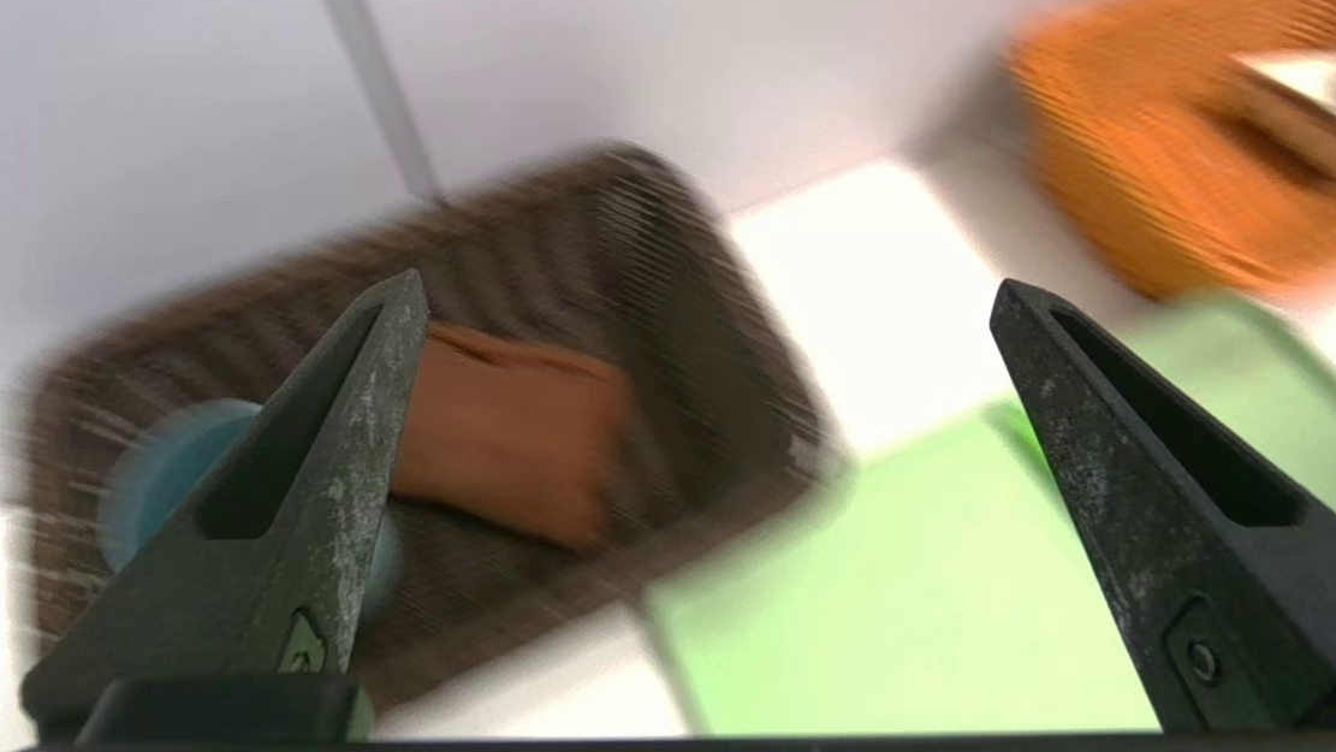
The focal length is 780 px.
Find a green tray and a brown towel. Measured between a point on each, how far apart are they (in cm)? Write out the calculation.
Green tray: at (902, 615), depth ~ 36.1 cm
Brown towel: at (517, 407), depth ~ 34.0 cm
Difference in the image plane ~ 20.2 cm
Depth difference = 36.1 - 34.0 = 2.1 cm
Straight-line distance = sqrt(difference in the image plane**2 + depth difference**2) = sqrt(20.2**2 + 2.1**2) = 20.3 cm
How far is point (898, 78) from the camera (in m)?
0.446
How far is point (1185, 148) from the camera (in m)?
0.488
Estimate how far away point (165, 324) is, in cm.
34.1
